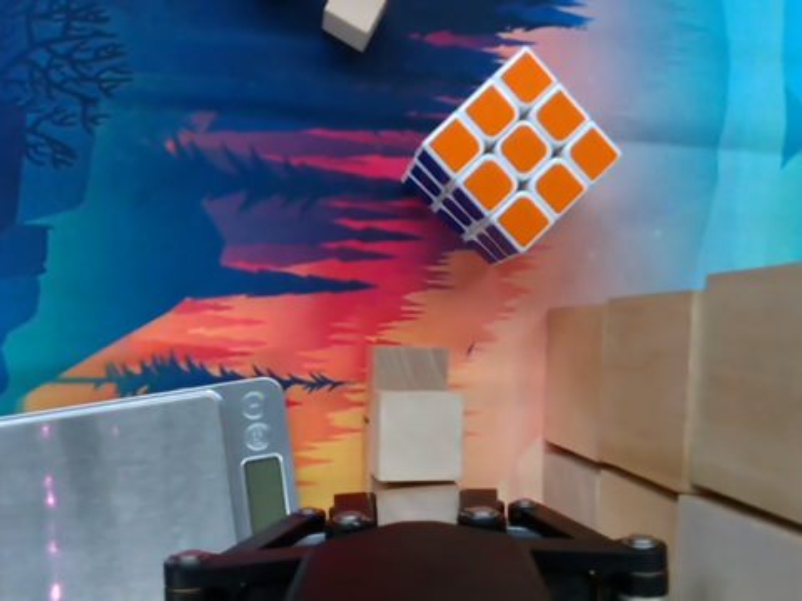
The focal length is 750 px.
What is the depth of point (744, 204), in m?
0.354
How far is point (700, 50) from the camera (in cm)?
35.2
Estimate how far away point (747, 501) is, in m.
0.189
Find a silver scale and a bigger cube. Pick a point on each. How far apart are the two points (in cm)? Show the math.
Silver scale: at (104, 484), depth ≈ 28.8 cm
Bigger cube: at (517, 156), depth ≈ 27.8 cm
Offset across the image ≈ 19.9 cm
Depth offset = 28.8 - 27.8 = 1.0 cm
Straight-line distance = √(offset across the image² + depth offset²) = √(19.9² + 1.0²) = 19.9 cm
